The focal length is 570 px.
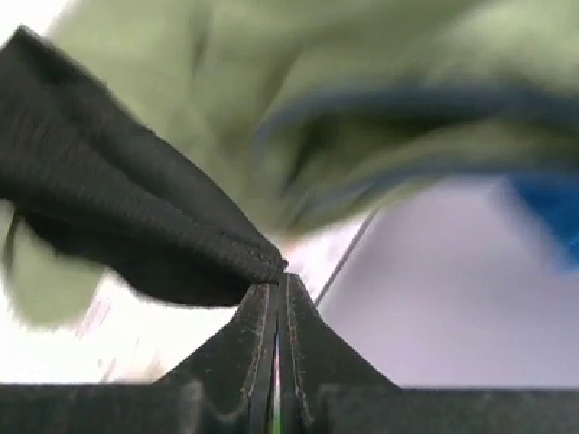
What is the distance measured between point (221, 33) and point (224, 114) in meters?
0.06

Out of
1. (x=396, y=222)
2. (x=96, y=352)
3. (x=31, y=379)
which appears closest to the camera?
(x=31, y=379)

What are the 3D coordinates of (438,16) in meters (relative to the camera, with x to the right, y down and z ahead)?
(0.115, -0.155, 0.436)

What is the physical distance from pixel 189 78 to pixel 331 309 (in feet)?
0.95

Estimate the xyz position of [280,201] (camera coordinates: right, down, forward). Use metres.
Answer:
(-0.006, -0.011, 0.402)

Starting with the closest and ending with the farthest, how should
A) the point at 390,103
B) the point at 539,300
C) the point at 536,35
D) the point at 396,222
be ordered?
the point at 536,35 < the point at 390,103 < the point at 539,300 < the point at 396,222

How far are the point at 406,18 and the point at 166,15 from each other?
0.622ft

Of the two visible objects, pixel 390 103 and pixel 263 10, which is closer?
pixel 390 103

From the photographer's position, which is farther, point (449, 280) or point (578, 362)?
point (449, 280)

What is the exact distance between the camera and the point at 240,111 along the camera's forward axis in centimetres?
42.6

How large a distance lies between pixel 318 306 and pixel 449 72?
0.33 metres

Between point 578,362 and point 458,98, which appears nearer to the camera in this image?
point 458,98

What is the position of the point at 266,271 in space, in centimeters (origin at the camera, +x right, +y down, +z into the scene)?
(-0.6, 1.3, 13.7)

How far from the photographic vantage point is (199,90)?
40.7 centimetres

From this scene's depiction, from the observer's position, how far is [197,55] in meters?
0.41

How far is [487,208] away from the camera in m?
0.58

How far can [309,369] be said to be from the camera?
0.08 m

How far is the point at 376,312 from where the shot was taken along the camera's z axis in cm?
56.1

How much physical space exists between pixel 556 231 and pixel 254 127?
0.715 feet

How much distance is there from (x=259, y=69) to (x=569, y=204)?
9.32 inches

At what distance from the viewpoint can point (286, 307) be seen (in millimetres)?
112

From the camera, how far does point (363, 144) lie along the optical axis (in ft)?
1.18

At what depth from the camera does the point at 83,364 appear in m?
0.39
